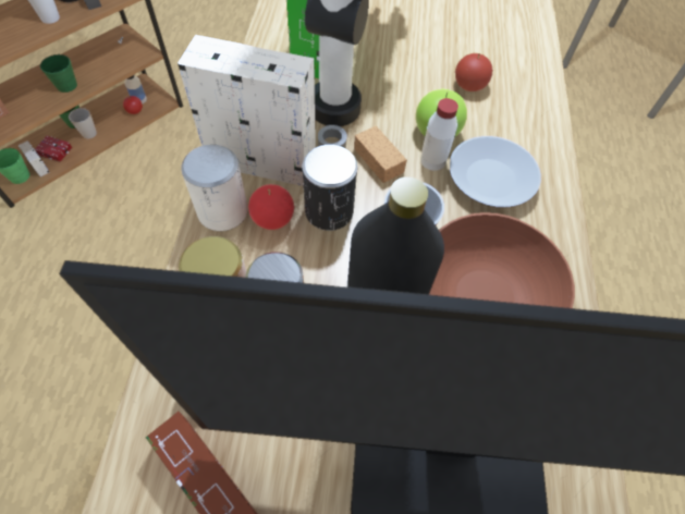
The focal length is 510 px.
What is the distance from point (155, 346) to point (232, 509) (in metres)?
0.292

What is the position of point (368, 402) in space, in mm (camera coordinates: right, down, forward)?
(20, 112, 394)

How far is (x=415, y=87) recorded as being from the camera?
0.925 meters

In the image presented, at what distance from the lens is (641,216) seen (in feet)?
5.459

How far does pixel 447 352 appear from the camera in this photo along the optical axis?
0.952 ft

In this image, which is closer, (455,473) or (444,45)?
(455,473)

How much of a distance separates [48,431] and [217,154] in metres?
0.985

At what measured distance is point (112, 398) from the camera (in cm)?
131.6

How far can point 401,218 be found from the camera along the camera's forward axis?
41.7cm

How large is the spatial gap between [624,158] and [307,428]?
1.733m

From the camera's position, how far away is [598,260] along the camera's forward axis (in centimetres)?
157.1

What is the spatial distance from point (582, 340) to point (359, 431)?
0.276m

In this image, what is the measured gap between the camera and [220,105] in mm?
694

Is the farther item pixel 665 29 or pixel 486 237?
pixel 665 29

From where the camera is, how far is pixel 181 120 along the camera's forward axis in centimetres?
181.7

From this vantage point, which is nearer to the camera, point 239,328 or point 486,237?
point 239,328

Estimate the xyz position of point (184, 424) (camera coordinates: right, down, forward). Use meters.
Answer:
(-0.177, 0.187, 0.577)
